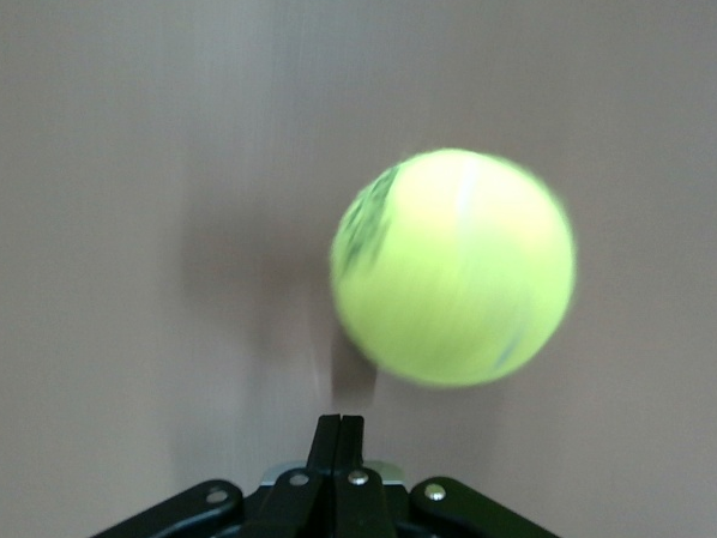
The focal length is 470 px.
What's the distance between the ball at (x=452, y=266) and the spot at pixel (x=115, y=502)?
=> about 14 cm
